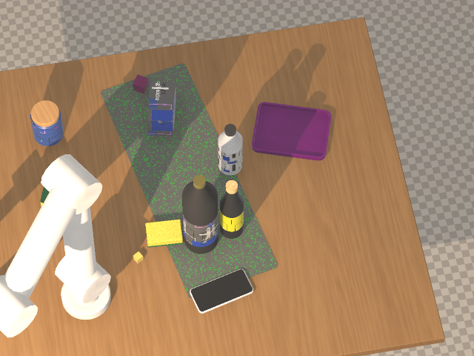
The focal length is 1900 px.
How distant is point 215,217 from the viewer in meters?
4.709

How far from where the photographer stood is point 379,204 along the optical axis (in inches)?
193.38

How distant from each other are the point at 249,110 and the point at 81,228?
32.48 inches

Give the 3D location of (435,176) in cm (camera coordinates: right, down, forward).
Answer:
(62.0, -0.6, 592.3)

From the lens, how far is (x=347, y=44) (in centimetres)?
514.5

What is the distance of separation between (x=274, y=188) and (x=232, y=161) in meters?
0.137

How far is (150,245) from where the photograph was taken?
484.0 centimetres

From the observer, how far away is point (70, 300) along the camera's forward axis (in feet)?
15.553

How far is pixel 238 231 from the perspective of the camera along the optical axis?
15.869 ft

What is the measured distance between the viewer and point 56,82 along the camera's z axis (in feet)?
16.683

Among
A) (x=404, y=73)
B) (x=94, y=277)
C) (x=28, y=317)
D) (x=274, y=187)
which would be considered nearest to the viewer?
(x=28, y=317)

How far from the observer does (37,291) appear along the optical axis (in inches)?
188.57

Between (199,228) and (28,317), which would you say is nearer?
(28,317)

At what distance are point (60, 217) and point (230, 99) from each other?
3.216ft

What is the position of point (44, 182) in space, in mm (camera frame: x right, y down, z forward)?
(-430, 9, 4252)

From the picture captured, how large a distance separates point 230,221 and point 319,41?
65.2 cm

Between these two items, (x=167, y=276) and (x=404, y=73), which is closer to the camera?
(x=167, y=276)
